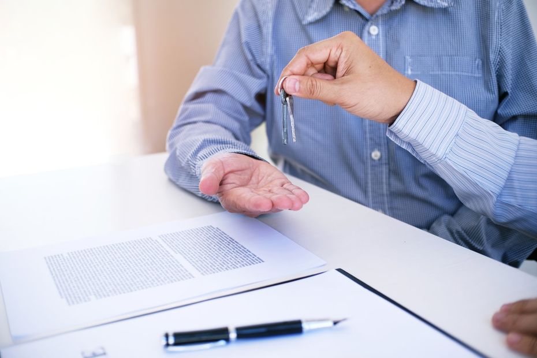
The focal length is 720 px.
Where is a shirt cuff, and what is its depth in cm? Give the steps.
Pixel: (428, 124)
Edges: (411, 153), (445, 94)
Size in the image = √((445 − 411)² + (153 − 94)²) = 68 px
Physical size ≈ 7.1 cm
Depth = focal length × physical size ÷ size in the image = 720 × 7.1 ÷ 68 = 75.2 cm
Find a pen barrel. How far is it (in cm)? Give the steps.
Pixel: (269, 329)
Edges: (237, 333), (301, 326)
Size in the image = √((301 − 237)² + (333 − 326)²) = 64 px
Physical size ≈ 4.9 cm
Depth = focal length × physical size ÷ size in the image = 720 × 4.9 ÷ 64 = 55.1 cm
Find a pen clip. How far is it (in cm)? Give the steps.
Pixel: (196, 346)
Edges: (166, 349), (227, 343)
Size in the image = √((227 − 166)² + (349 − 343)²) = 61 px
Physical size ≈ 4.6 cm
Depth = focal length × physical size ÷ size in the image = 720 × 4.6 ÷ 61 = 54.3 cm
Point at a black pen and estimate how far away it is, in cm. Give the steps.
Pixel: (238, 332)
Edges: (162, 343), (344, 319)
Size in the image = √((344 − 162)² + (343 − 319)²) = 184 px
Physical size ≈ 13.8 cm
Depth = focal length × physical size ÷ size in the image = 720 × 13.8 ÷ 184 = 54.0 cm
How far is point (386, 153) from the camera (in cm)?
96.2
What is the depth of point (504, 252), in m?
0.875
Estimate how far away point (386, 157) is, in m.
0.964
